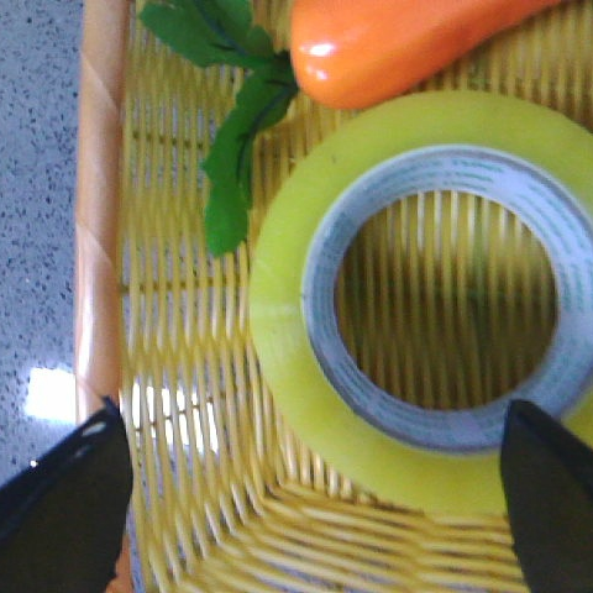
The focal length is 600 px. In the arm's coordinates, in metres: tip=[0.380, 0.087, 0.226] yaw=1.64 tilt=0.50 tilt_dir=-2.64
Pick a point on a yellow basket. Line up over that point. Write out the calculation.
Yellow basket: pixel (239, 509)
Going straight down, the gripper lands at: (352, 414)
Offset right in the image ≈ -0.043 m
Offset up in the image ≈ -0.034 m
Image right, in the arm's axes = (cos(yaw), sin(yaw)) = (cos(1.64), sin(1.64)) = (-0.069, 0.998)
Image up, in the arm's axes = (-sin(yaw), cos(yaw)) = (-0.998, -0.069)
Move = offset right × image right + offset up × image up = -0.043 × (-0.069, 0.998) + (-0.034) × (-0.998, -0.069) = (0.037, -0.041) m
Goal = tip + move = (0.380, 0.087) + (0.037, -0.041) = (0.417, 0.046) m
Distance to move = √(0.037² + (-0.041)²) = 0.055 m
Lined up before the move (within 0.02 m)? 0.055 ≥ 0.02, so no
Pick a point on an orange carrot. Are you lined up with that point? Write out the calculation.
Orange carrot: pixel (360, 52)
Going straight down, the gripper lands at: (352, 414)
Offset right in the image ≈ 0.004 m
Offset up in the image ≈ 0.111 m
Image right, in the arm's axes = (cos(yaw), sin(yaw)) = (cos(1.64), sin(1.64)) = (-0.069, 0.998)
Image up, in the arm's axes = (-sin(yaw), cos(yaw)) = (-0.998, -0.069)
Move = offset right × image right + offset up × image up = 0.004 × (-0.069, 0.998) + 0.111 × (-0.998, -0.069) = (-0.111, -0.004) m
Goal = tip + move = (0.380, 0.087) + (-0.111, -0.004) = (0.269, 0.083) m
Distance to move = √((-0.111)² + (-0.004)²) = 0.111 m
Lined up (within 0.02 m)? 0.111 ≥ 0.02, so no
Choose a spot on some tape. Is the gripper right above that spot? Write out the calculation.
Tape: pixel (508, 151)
Going straight down, the gripper lands at: (352, 414)
Offset right in the image ≈ 0.045 m
Offset up in the image ≈ 0.070 m
Image right, in the arm's axes = (cos(yaw), sin(yaw)) = (cos(1.64), sin(1.64)) = (-0.069, 0.998)
Image up, in the arm's axes = (-sin(yaw), cos(yaw)) = (-0.998, -0.069)
Move = offset right × image right + offset up × image up = 0.045 × (-0.069, 0.998) + 0.070 × (-0.998, -0.069) = (-0.073, 0.040) m
Goal = tip + move = (0.380, 0.087) + (-0.073, 0.040) = (0.307, 0.127) m
Distance to move = √((-0.073)² + 0.040²) = 0.083 m
Lined up (within 0.02 m)? 0.083 ≥ 0.02, so no
